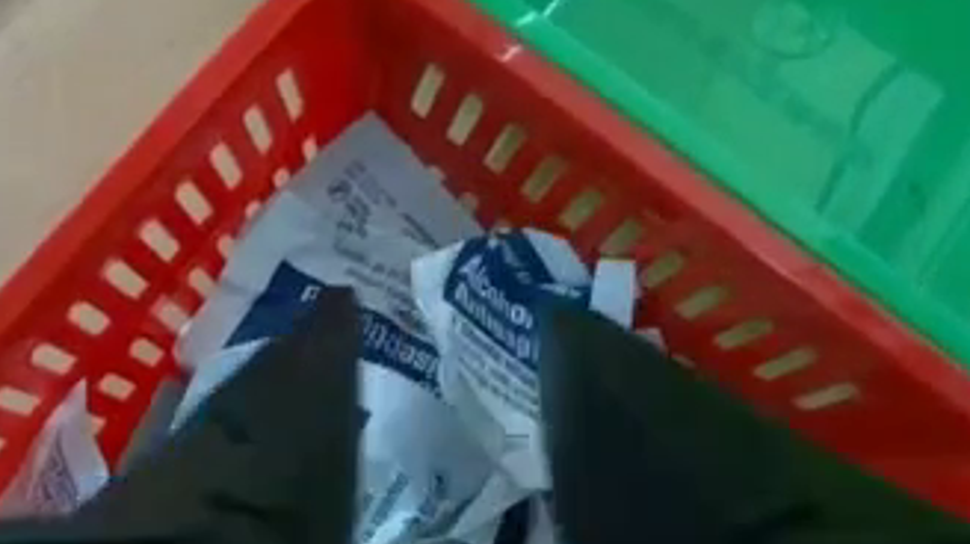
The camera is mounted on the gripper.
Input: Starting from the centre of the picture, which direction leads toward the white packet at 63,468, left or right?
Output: Left
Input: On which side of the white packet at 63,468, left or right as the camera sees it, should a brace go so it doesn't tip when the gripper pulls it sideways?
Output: Right
